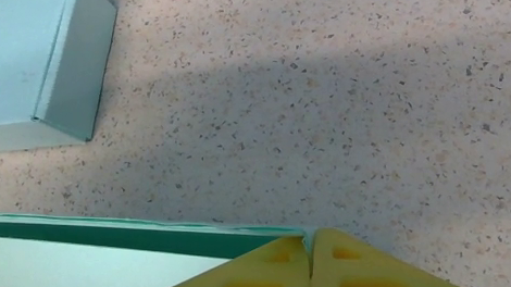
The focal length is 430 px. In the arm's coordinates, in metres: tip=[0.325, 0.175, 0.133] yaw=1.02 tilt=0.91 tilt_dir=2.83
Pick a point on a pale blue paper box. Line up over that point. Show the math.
Pale blue paper box: at (32, 45)
Where the gripper would land: (387, 272)
Gap right in the picture ≈ -0.205 m
Gap up in the picture ≈ 0.136 m
Picture right, in the arm's axes = (cos(yaw), sin(yaw)) = (cos(1.02), sin(1.02)) = (0.523, 0.852)
Picture up, in the arm's axes = (-sin(yaw), cos(yaw)) = (-0.852, 0.523)
Move = gap right × picture right + gap up × picture up = -0.205 × (0.523, 0.852) + 0.136 × (-0.852, 0.523) = (-0.223, -0.104) m
Target = tip + move = (0.325, 0.175) + (-0.223, -0.104) = (0.102, 0.071) m
Length of the move = √((-0.223)² + (-0.104)²) = 0.246 m
Lined up before the move (within 0.02 m)? 0.246 ≥ 0.02, so no
